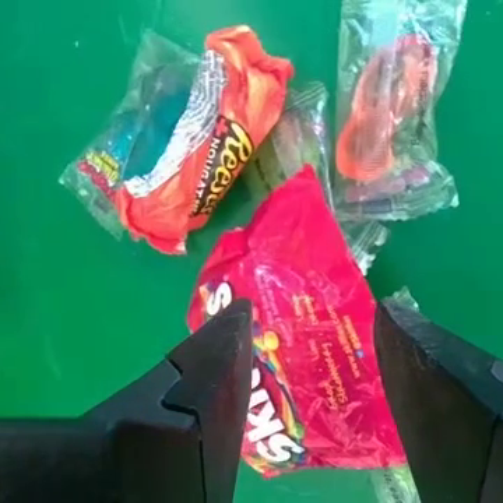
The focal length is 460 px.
(1) How far does the orange-red packet at [203, 140] sit to either side of the jaws?
Solution: Left by 36 mm.
(2) what sideways move puts the gripper in line with the red packet at [299, 336]?
Solution: Left by 6 mm.
(3) How far in front of the tool tip does the orange-red packet at [203, 140] sit along the gripper's axis, ignoring sideways offset?
Solution: 54 mm.
(4) Along the direction of approach, how far does the red packet at [299, 336] lie ahead of the tips?
Solution: 21 mm.
